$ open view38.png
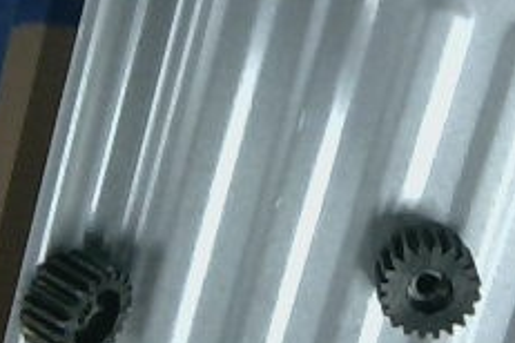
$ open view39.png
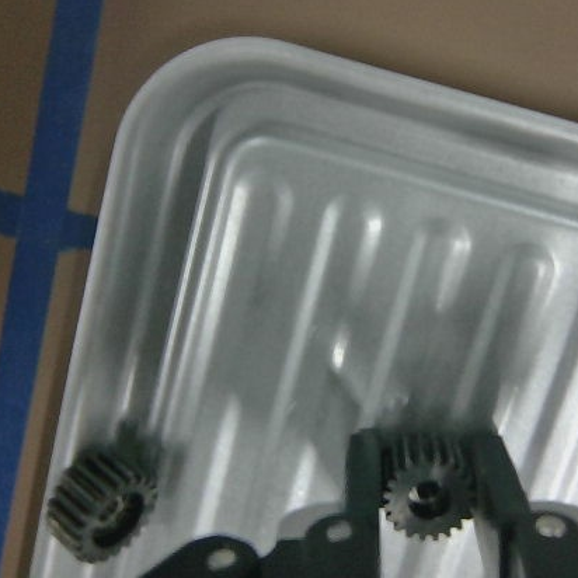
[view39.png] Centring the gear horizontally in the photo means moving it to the right.
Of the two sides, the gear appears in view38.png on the right.
